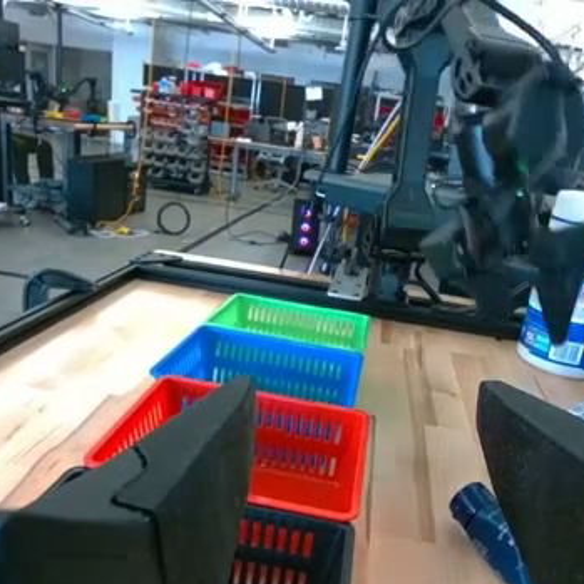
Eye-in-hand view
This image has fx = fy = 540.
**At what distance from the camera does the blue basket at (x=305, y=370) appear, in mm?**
423 mm.

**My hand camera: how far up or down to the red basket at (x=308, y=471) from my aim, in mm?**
Down by 176 mm.

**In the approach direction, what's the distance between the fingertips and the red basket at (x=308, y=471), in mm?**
212 mm.

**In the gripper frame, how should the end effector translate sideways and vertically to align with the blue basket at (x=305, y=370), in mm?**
Left by 22 mm, then down by 136 mm.

